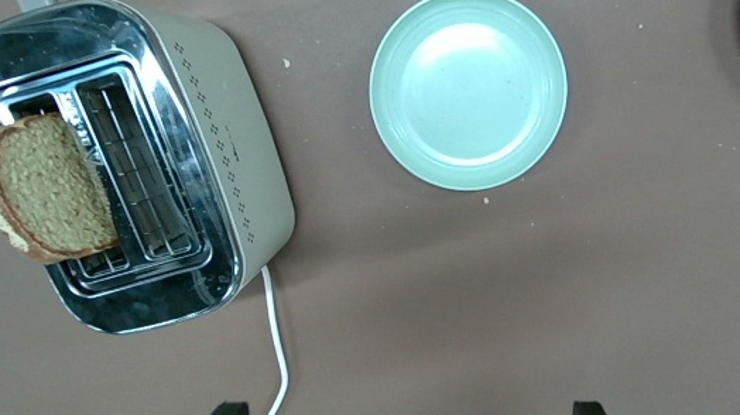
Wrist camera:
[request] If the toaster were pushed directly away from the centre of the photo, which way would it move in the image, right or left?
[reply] left
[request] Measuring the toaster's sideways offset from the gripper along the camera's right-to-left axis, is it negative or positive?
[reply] positive
